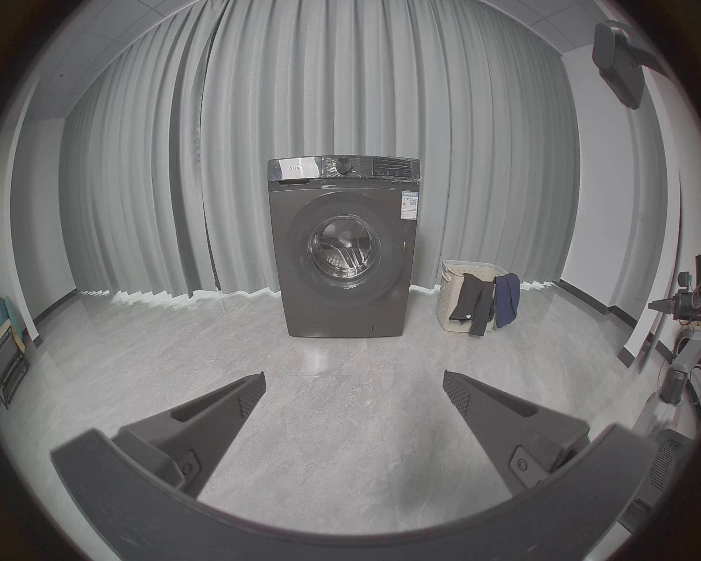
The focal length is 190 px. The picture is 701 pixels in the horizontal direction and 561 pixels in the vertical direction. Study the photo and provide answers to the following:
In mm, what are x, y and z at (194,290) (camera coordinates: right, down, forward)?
(-1260, 84, 1279)

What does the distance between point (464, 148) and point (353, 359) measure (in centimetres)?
151.5

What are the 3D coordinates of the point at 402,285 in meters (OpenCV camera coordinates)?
(0.234, 0.026, 0.827)

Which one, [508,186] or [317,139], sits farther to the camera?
[508,186]

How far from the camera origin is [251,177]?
42.44 inches

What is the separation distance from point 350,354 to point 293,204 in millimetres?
697

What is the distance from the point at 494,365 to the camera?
0.719 metres

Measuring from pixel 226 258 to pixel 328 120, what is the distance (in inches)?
47.09

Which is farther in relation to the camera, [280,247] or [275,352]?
[275,352]

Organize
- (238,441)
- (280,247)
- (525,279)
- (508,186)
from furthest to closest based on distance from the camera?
(525,279) > (508,186) > (280,247) > (238,441)

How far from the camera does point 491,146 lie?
101.0 cm

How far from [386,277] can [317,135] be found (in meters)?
0.975

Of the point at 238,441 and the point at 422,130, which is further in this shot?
the point at 422,130

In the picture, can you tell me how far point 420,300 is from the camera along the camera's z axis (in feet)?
4.367

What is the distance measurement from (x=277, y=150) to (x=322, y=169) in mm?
685

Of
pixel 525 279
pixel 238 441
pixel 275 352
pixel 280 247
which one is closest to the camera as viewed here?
pixel 238 441

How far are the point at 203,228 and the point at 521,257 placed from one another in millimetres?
2683

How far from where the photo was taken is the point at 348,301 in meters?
0.810

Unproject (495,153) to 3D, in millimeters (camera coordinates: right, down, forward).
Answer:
(1126, -976, 1071)

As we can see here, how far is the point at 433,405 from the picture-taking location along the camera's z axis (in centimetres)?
58.9

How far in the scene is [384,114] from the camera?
3.070 feet

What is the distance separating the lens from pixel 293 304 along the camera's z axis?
2.805 feet

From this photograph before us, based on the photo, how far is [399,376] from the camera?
0.731 meters
